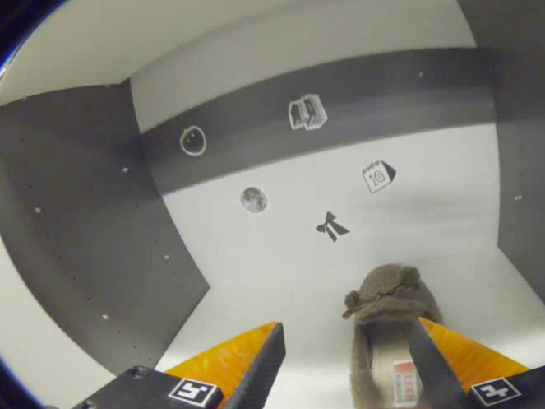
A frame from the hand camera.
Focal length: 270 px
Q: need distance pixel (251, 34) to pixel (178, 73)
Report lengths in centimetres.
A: 12.0 cm.
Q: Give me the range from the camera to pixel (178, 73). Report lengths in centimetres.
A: 32.7 cm.
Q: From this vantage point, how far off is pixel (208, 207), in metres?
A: 0.389 m.
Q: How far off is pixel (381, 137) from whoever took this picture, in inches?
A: 11.3 in.
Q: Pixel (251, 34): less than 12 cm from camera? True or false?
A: False.
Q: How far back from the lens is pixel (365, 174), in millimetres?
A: 308 mm.
